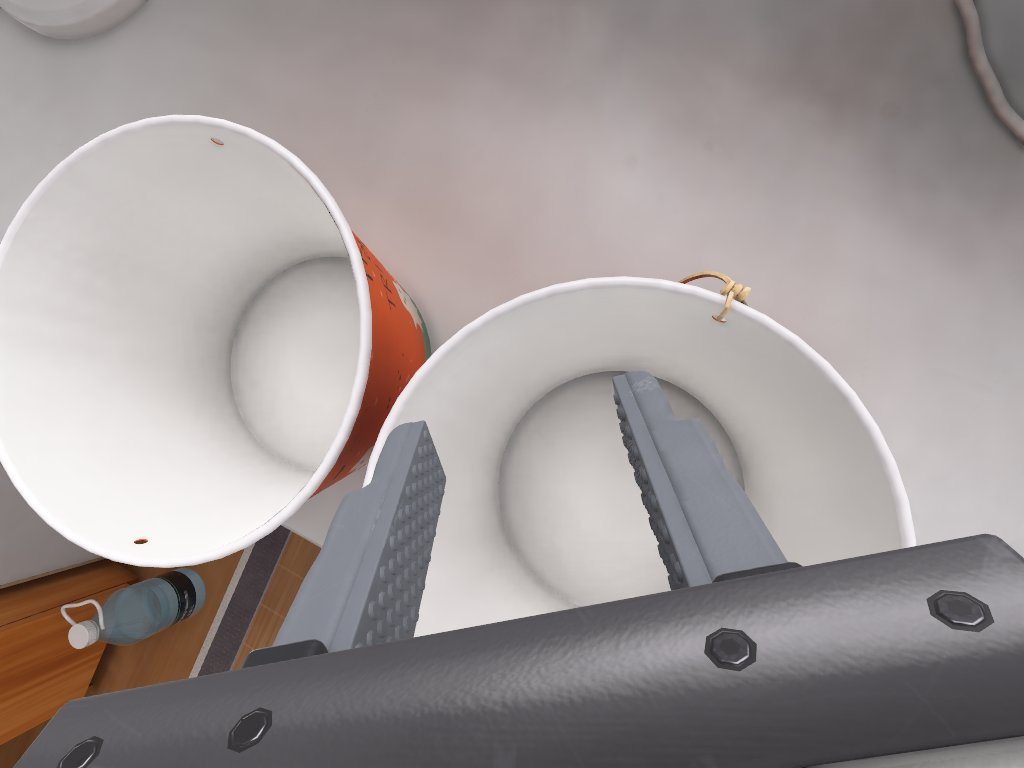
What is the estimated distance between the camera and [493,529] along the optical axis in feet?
1.01

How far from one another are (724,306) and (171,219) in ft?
0.87

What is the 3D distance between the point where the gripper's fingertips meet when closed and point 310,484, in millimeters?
97

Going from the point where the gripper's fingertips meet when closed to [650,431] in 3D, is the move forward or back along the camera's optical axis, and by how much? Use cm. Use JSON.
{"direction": "back", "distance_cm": 3.7}

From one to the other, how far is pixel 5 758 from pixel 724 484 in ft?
6.38

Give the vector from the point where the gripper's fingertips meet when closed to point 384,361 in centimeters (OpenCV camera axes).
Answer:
(-5.8, -2.2, 8.7)

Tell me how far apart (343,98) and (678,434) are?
34.7 centimetres

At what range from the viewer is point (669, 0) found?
32.4 cm

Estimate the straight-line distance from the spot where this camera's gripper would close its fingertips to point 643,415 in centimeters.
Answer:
3.9

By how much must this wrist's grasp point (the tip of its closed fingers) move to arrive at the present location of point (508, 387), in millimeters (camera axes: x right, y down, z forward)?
(-5, -11, 118)

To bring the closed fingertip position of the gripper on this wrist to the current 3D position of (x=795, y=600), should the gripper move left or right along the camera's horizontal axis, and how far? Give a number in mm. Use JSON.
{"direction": "right", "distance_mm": 25}

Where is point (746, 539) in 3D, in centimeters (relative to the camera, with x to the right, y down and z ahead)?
(3.4, 2.3, 8.3)

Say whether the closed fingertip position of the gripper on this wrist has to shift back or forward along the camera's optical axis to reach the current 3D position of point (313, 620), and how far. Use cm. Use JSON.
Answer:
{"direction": "back", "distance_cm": 6.2}

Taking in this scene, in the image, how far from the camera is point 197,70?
0.39 meters

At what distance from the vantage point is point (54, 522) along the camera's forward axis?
227mm

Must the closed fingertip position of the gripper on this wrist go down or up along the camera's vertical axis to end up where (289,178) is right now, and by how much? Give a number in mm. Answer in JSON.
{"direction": "up", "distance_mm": 102}

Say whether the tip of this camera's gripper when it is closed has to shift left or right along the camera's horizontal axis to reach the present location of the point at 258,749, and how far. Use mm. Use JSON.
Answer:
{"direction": "left", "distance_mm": 30}

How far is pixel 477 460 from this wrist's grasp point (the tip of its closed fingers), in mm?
141

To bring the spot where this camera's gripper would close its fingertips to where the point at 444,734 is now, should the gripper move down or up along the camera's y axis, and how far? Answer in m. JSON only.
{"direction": "down", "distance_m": 0.021}

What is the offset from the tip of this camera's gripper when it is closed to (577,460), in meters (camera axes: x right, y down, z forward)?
(0.033, 0.030, 0.163)
